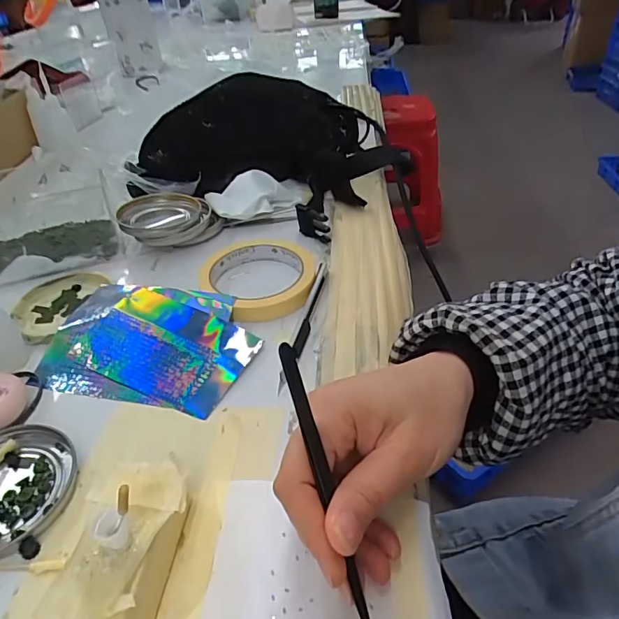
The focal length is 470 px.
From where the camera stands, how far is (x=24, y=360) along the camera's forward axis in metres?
0.340

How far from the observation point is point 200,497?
0.844 feet

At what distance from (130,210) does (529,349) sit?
39.1cm

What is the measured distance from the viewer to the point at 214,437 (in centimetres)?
28.8

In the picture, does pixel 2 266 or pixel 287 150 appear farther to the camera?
pixel 287 150

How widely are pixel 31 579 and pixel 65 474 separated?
0.188ft

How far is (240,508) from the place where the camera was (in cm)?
25.1

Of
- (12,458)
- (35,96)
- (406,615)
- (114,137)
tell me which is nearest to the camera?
(406,615)

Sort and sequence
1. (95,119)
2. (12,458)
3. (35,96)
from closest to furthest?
1. (12,458)
2. (35,96)
3. (95,119)

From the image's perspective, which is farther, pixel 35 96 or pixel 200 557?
pixel 35 96

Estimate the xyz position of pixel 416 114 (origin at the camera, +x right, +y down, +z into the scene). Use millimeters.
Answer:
(404, -735, 1775)

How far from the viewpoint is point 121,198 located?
1.784 ft

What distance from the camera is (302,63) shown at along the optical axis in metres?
1.247

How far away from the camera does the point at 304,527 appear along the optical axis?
196 millimetres

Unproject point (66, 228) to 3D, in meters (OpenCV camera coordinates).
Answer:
(-0.248, -0.082, 0.481)

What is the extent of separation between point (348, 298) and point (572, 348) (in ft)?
0.519

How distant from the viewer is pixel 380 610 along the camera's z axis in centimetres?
20.9

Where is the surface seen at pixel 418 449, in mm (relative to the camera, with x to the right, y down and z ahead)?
(50, 64, 216)

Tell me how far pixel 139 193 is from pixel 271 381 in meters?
0.294

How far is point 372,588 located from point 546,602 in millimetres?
187

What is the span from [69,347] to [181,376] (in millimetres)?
95

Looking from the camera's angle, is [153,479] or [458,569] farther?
[458,569]

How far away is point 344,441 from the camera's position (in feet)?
0.697
